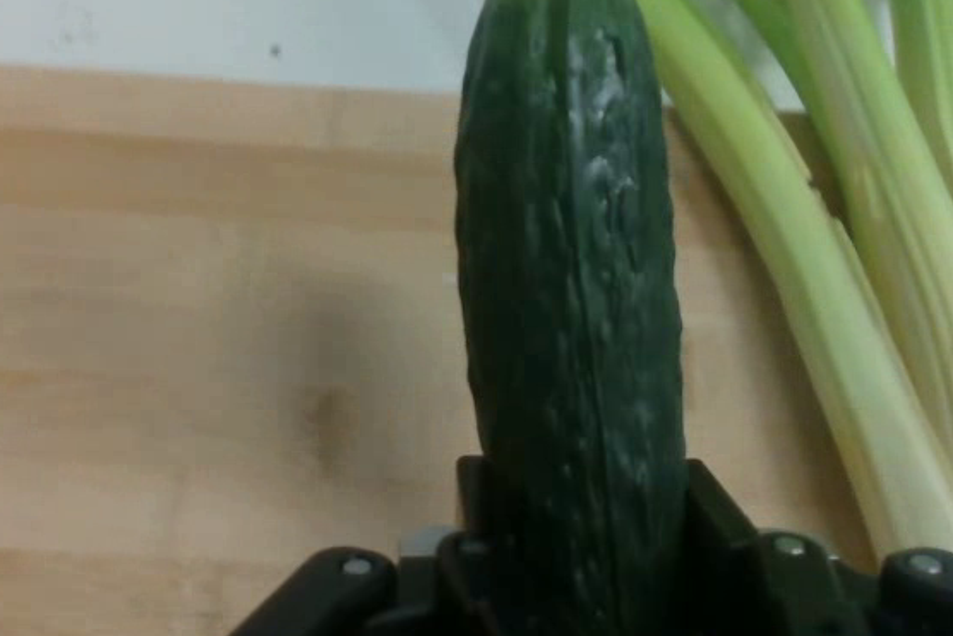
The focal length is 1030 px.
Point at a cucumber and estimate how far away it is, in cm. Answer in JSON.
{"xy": [564, 208], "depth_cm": 14.0}
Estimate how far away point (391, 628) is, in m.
0.129
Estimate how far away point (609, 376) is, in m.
0.142
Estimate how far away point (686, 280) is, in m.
0.289
